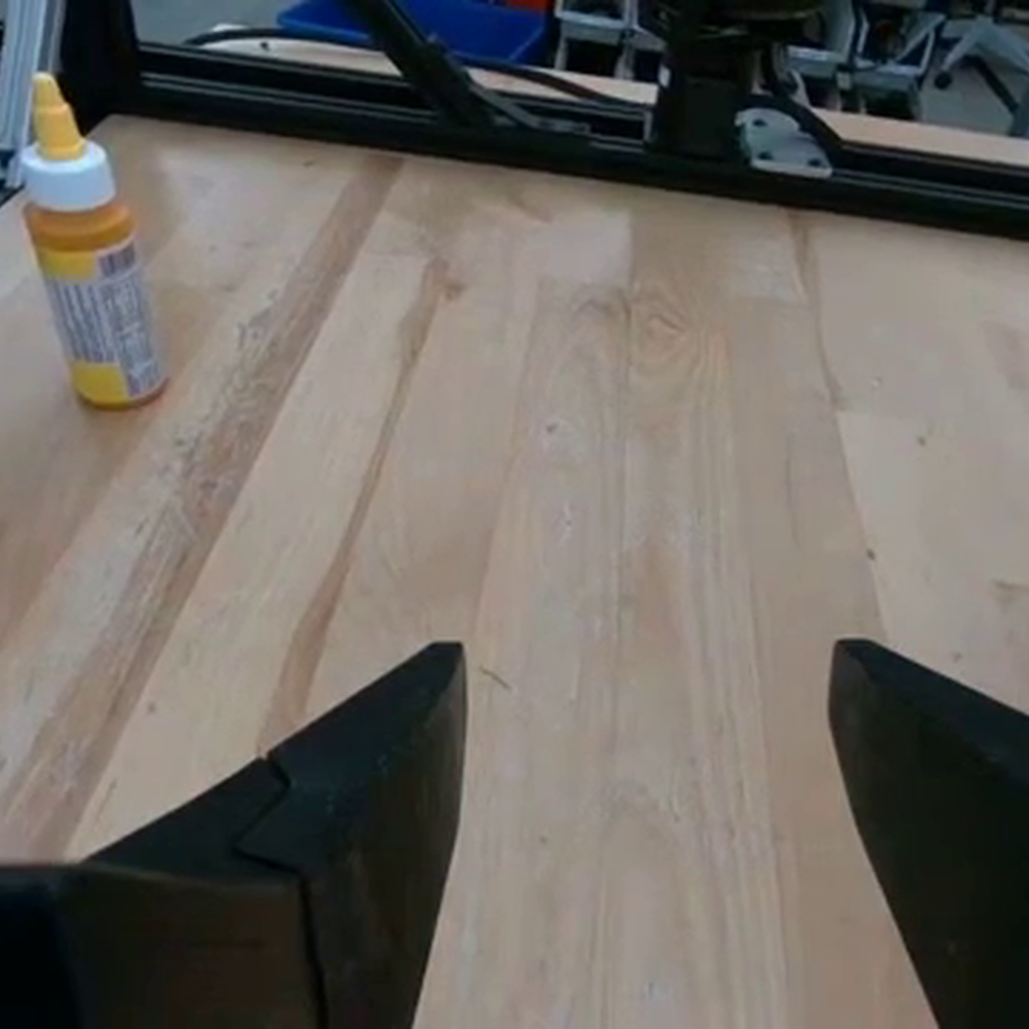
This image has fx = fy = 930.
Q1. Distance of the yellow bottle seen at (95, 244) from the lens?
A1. The yellow bottle seen at (95, 244) sits about 31.8 cm away.

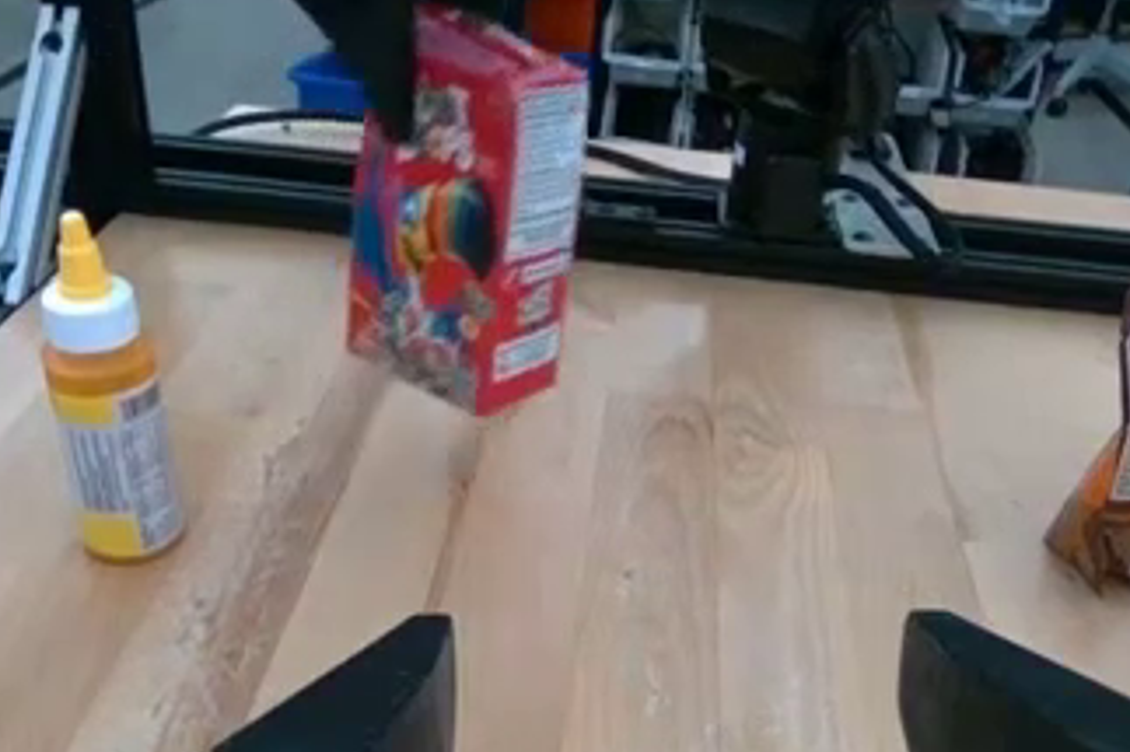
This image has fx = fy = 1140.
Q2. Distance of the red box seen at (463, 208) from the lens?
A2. The red box seen at (463, 208) sits about 37.7 cm away.

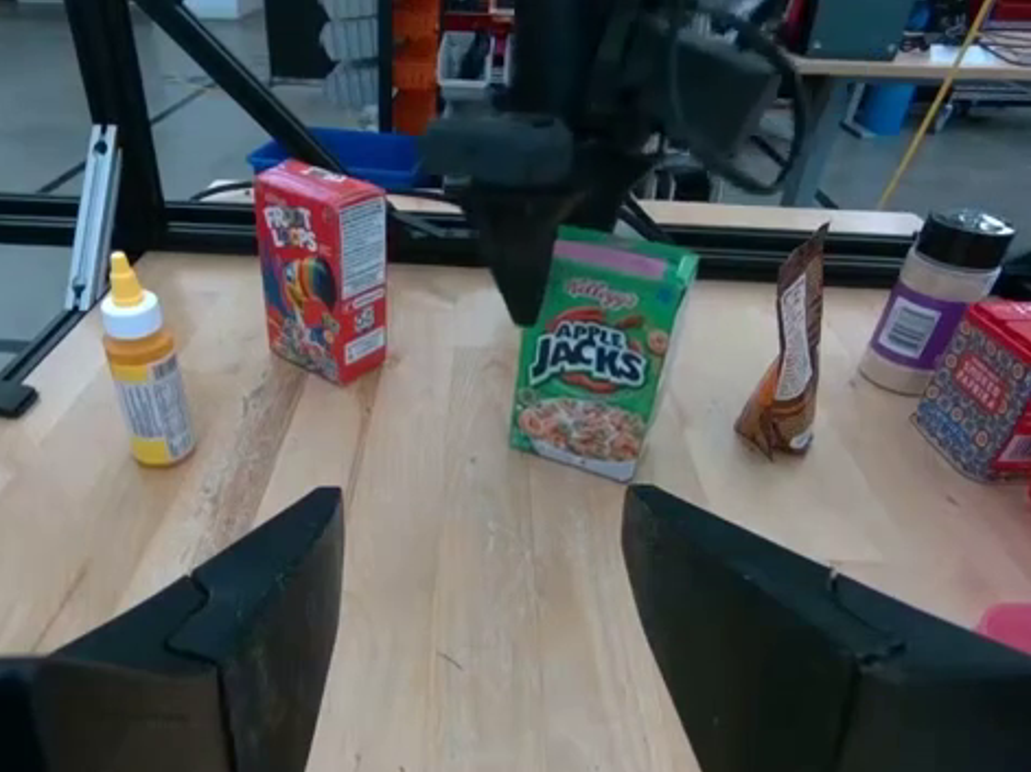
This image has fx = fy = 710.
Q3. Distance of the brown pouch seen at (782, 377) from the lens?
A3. The brown pouch seen at (782, 377) sits about 37.1 cm away.

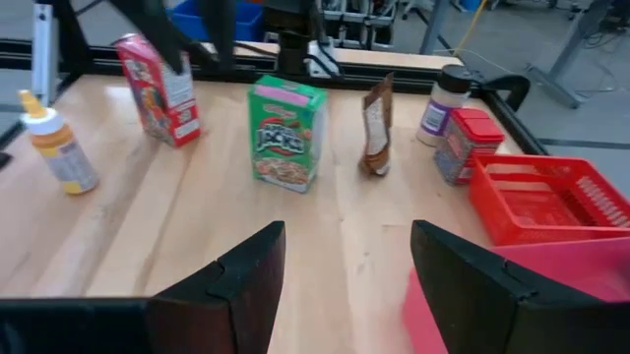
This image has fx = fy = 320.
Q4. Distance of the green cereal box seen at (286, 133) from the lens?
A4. The green cereal box seen at (286, 133) sits about 33.6 cm away.

